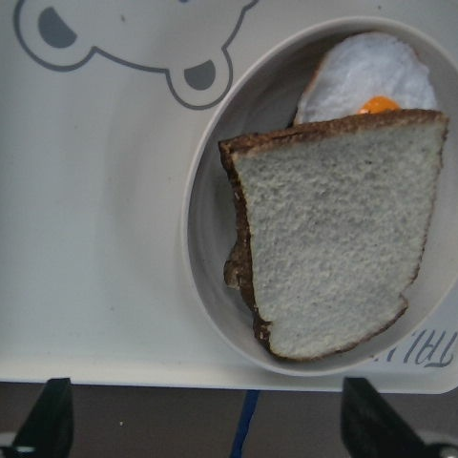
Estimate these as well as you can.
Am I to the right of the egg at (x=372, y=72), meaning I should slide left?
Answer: Nope
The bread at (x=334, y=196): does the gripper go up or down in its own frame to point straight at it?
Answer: It's up.
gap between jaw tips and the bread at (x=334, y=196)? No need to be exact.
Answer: Estimated at 12 cm.
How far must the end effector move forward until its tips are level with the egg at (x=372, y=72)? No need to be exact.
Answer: About 7 cm.
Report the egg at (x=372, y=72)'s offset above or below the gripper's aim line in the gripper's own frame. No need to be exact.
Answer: It's 13 cm up.
